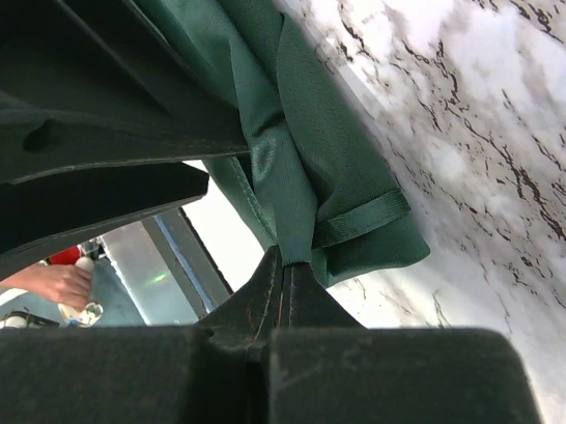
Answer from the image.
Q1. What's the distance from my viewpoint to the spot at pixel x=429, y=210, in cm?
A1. Around 12.7 cm.

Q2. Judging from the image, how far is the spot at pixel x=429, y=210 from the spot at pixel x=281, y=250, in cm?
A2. Around 4.9 cm.

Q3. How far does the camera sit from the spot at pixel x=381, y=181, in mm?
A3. Around 126 mm.

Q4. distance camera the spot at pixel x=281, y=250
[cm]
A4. Around 12.6 cm.

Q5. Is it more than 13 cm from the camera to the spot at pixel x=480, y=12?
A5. No.

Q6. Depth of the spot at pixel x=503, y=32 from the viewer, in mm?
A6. Around 87 mm.

